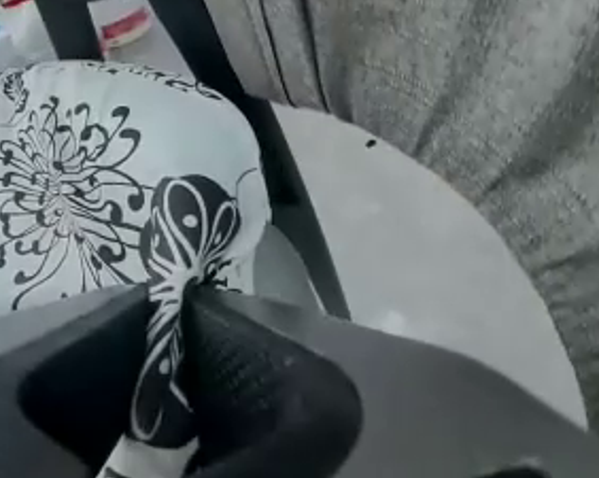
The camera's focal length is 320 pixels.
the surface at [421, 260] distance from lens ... 70 cm.
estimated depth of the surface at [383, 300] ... 67 cm.
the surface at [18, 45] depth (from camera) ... 57 cm.
